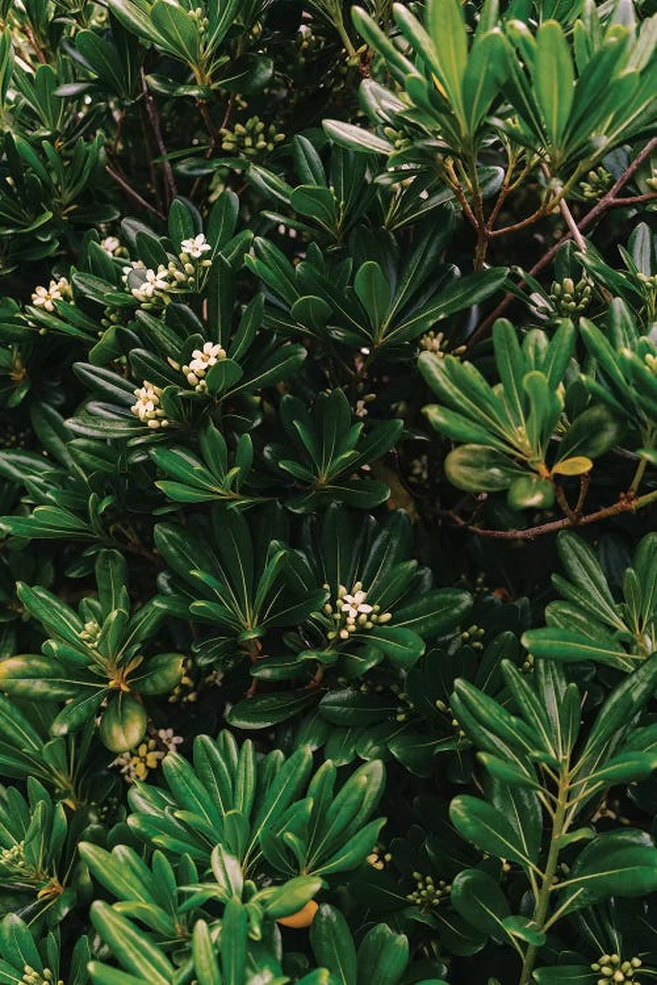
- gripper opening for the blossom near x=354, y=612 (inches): 1.2
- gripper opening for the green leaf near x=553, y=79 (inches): 0.8
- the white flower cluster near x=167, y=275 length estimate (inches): 2.3
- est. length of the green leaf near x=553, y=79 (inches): 2.6
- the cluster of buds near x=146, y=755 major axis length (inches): 1.9
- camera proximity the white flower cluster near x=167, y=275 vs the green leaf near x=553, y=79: green leaf
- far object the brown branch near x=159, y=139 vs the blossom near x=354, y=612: brown branch
